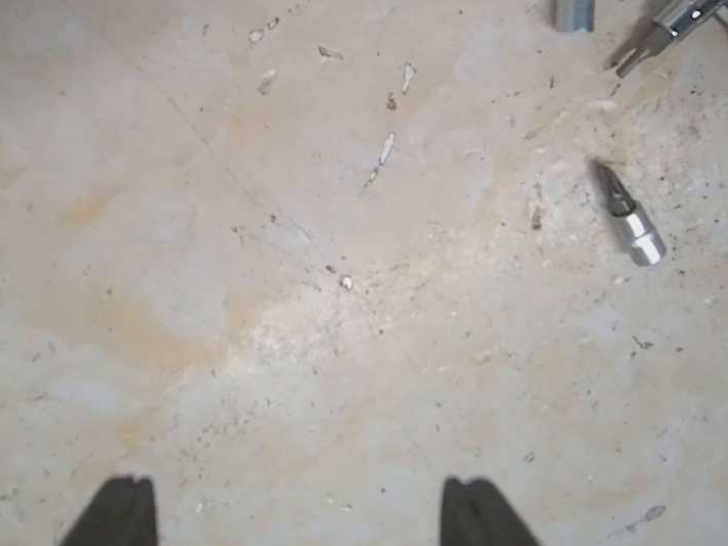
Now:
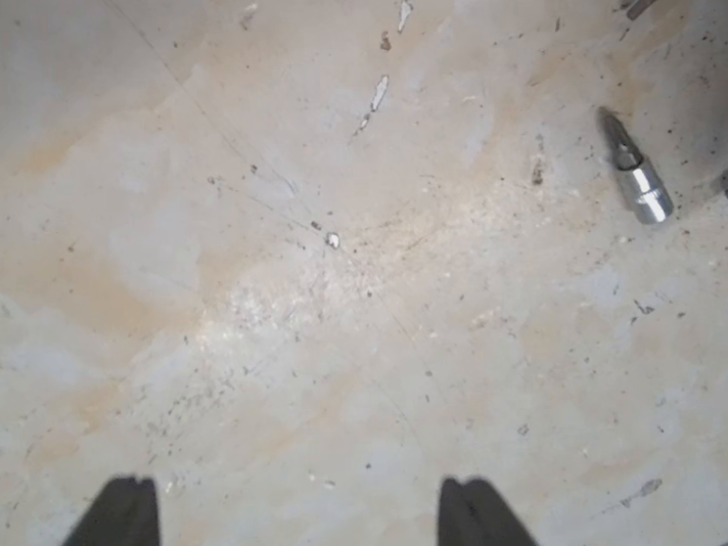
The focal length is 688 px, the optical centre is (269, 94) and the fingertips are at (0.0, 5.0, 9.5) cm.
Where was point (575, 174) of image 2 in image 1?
[572, 220]
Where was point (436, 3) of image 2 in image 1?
[437, 66]
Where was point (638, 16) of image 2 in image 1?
[627, 74]
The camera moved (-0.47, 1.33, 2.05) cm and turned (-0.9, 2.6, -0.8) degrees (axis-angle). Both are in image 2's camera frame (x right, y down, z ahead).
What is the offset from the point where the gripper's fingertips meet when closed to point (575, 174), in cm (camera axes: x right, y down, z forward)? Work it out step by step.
Same point in image 1: (572, 220)
Lens distortion: small
With the camera's turn undone = (572, 220) rotated by (0.9, -2.6, 0.8) degrees = (533, 211)
Disparity in x = 533 - 575 = -42 px
Pixels from centre = 533 - 269 = 264 px
Depth = (focal length * move right - pixels from centre * move ahead) / disparity = (688 * (-0.47) - 264 * 2.05) / (-42) = (-323.36 - 541.2) / (-42) = -864.56 / (-42) = 20.6 cm
Right of the camera ~ 9.2 cm
Down from the camera ~ 2.2 cm
From the fingertips = (right, down, depth) - fingertips = (9.2, 2.2, 20.6) - (0.0, 5.0, 9.5) = (9.2, -2.8, 11.1) cm
If I closed now, would that point be between the fingertips? no
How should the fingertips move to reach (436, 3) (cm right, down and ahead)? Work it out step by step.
Same point in image 1: (437, 66)
Lens distortion: small, but non-square pixels can throw off triangulation
Depth by eye ~ 19.2 cm
Right of the camera = (x - centre x) * depth / focal length = (436 - 269) * 19.2 / 688 = 4.7 cm
Down from the camera = (y - centre y) * depth / focal length = (3 - 94) * 19.2 / 688 = -2.5 cm
From the fingertips = (right, down, depth) - fingertips = (4.7, -2.5, 19.2) - (0.0, 5.0, 9.5) = (4.7, -7.5, 9.7) cm
If I closed now, would that point be between the fingertips? no
